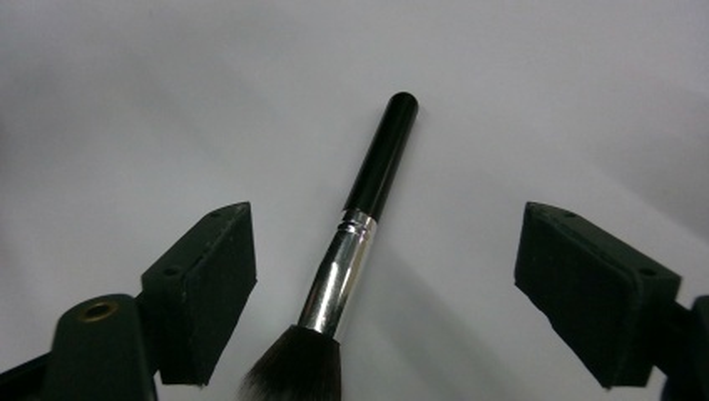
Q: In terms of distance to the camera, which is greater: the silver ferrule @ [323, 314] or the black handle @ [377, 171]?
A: The black handle.
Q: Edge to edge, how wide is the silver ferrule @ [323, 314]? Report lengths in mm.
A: 16 millimetres.
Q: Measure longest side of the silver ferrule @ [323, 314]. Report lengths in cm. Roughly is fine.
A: 5 centimetres.
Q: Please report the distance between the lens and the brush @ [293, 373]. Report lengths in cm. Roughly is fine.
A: 11 centimetres.
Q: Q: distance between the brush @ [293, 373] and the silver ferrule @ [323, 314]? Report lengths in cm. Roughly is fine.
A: 2 centimetres.
